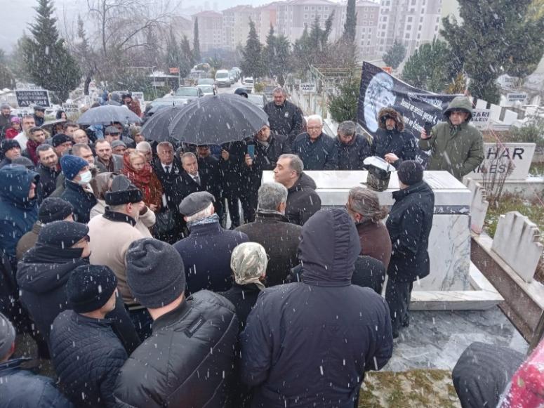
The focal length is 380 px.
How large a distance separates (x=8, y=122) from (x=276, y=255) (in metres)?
9.04

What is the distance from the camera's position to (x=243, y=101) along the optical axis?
203 inches

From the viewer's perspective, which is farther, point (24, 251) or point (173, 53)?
point (173, 53)

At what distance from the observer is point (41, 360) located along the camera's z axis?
3330 mm

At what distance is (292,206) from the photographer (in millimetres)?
3830

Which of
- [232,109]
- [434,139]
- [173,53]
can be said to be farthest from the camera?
[173,53]

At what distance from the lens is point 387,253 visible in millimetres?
3098

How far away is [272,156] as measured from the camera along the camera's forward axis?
5.73 metres

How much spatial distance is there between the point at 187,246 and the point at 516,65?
82.2ft

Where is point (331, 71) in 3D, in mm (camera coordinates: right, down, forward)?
(3208, -7094, 20594)

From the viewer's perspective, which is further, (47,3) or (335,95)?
(47,3)

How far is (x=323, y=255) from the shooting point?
6.11ft

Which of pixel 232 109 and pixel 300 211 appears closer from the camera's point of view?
pixel 300 211

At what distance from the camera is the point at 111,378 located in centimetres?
194

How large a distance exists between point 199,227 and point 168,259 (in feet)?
3.23

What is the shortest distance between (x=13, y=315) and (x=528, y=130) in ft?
45.8

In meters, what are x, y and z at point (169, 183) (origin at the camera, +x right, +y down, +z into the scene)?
(-1.37, -0.27, 5.12)

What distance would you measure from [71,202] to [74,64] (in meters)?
22.2

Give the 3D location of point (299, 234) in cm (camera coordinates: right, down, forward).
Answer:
(22, 24, 306)

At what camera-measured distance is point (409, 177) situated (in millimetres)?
3416

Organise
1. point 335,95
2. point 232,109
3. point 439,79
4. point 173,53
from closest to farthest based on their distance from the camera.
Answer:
point 232,109, point 335,95, point 439,79, point 173,53

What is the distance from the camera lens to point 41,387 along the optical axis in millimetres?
1688

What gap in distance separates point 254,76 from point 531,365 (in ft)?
138
